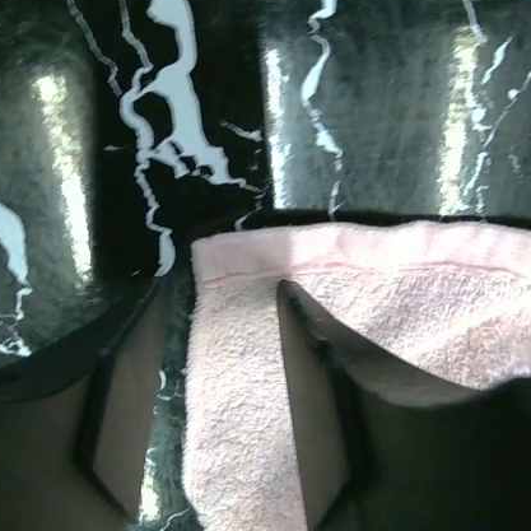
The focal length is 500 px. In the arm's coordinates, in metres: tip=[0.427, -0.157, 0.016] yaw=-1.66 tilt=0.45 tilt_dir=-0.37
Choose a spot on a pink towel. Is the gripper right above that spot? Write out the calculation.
Pink towel: at (484, 304)
Where the gripper would land: (219, 290)
Error right in the picture ≈ 0.085 m
Error up in the picture ≈ -0.007 m
Picture right, in the arm's axes = (cos(yaw), sin(yaw)) = (cos(-1.66), sin(-1.66)) = (-0.089, -0.996)
Picture up, in the arm's axes = (-sin(yaw), cos(yaw)) = (0.996, -0.089)
Move = error right × picture right + error up × picture up = 0.085 × (-0.089, -0.996) + (-0.007) × (0.996, -0.089) = (-0.015, -0.084) m
Target = tip + move = (0.427, -0.157) + (-0.015, -0.084) = (0.412, -0.241) m
Distance to move = √((-0.015)² + (-0.084)²) = 0.085 m
Lined up (within 0.02 m)? 0.085 ≥ 0.02, so no
